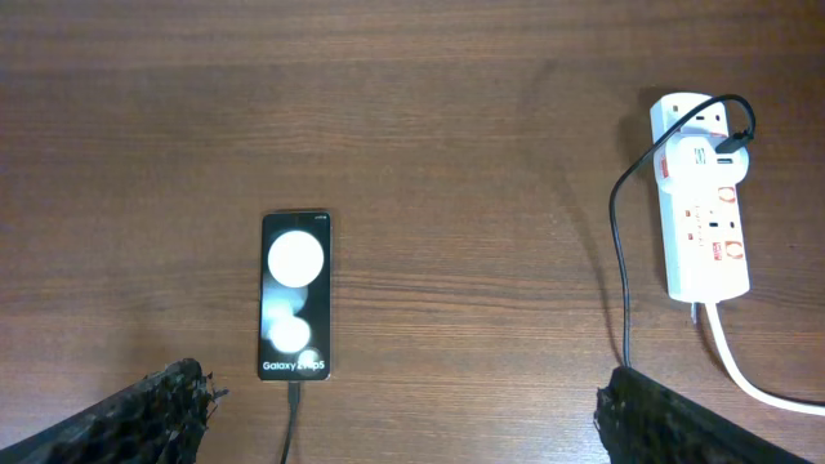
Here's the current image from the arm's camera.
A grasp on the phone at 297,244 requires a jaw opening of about 0.070m.
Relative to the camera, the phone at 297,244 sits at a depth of 0.425m.
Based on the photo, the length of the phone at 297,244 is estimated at 0.165m.
